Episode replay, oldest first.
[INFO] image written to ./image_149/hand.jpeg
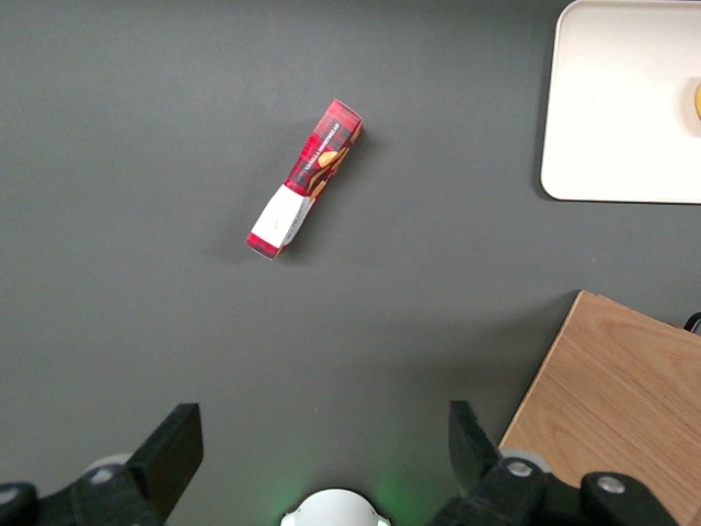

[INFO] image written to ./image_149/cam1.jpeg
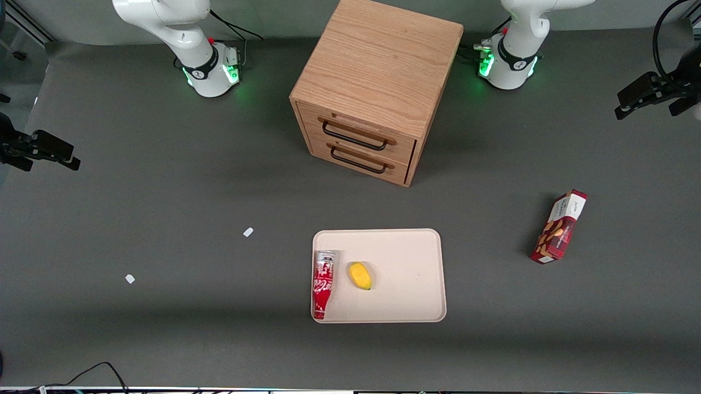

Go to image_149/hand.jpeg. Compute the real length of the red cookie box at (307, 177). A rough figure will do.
Roughly 20 cm
